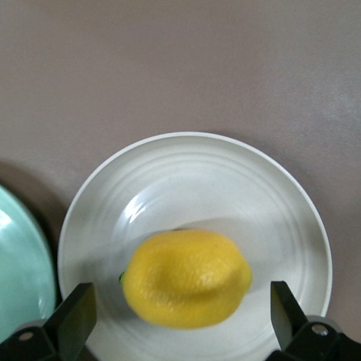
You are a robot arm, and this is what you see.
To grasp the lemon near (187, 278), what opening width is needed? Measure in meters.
0.060 m

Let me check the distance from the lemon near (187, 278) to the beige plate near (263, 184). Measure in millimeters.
84 mm

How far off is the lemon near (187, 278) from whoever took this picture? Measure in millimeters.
172 mm

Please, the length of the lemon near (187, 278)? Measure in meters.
0.086 m

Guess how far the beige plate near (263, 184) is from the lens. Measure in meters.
0.211 m

